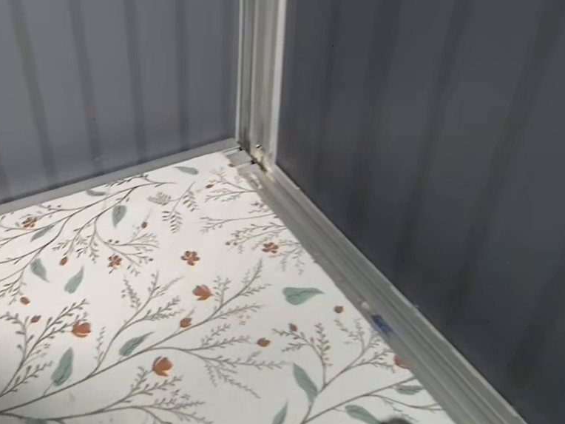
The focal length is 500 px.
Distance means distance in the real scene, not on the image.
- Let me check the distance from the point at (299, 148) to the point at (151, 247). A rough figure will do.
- 21 cm
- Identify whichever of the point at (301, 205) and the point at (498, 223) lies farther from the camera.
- I think the point at (301, 205).
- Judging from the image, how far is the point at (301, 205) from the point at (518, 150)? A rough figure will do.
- Around 24 cm, point to point.
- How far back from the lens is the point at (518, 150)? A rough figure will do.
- Roughly 37 cm.
